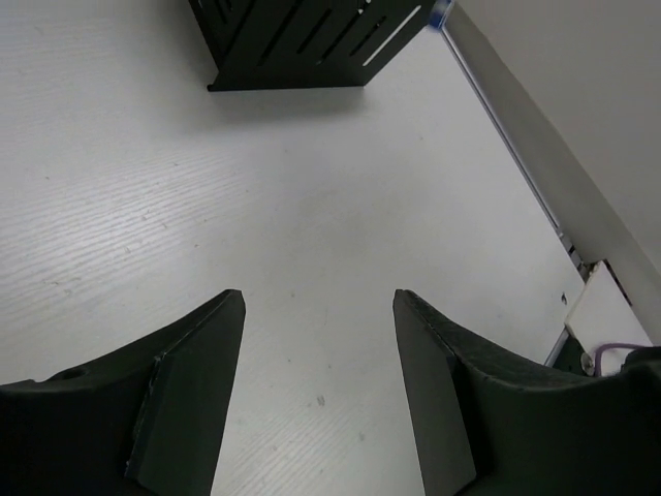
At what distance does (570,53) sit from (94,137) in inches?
23.88

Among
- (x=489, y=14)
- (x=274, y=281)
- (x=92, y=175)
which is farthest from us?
(x=489, y=14)

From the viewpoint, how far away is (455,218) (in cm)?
47.2

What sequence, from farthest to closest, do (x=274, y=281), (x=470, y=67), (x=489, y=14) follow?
(x=470, y=67)
(x=489, y=14)
(x=274, y=281)

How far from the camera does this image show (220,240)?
300mm

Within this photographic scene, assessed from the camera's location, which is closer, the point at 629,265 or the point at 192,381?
the point at 192,381

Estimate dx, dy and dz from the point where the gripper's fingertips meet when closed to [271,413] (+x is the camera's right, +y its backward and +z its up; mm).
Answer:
(-38, -132, -96)

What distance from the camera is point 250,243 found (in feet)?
1.03

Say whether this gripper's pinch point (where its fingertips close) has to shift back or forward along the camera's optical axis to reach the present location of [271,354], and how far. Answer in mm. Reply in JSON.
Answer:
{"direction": "forward", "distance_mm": 145}

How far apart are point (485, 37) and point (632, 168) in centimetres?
28.9

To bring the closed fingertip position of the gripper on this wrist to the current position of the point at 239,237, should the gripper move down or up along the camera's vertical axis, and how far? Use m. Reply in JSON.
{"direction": "up", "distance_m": 0.029}

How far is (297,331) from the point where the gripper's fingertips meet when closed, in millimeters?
170

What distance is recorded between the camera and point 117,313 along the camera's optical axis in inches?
9.73

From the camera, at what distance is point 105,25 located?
11.78 inches

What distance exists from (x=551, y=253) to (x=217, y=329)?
57.3 cm

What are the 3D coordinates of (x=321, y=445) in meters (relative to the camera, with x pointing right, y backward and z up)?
(-0.009, -0.295, -0.141)

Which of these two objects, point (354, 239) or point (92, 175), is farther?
point (354, 239)

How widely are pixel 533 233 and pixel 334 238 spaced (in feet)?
1.13

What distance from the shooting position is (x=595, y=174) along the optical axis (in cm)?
60.4

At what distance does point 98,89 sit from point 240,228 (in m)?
0.14

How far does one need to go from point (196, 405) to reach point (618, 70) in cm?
66.9

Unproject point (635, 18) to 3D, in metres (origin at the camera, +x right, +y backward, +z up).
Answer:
(0.383, -0.508, 0.298)

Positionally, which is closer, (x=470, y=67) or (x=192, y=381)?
(x=192, y=381)

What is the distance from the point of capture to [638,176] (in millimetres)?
574

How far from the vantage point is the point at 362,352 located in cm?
34.0

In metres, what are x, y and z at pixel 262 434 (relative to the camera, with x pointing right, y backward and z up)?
(-0.048, -0.274, -0.123)

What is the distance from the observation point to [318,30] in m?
0.32
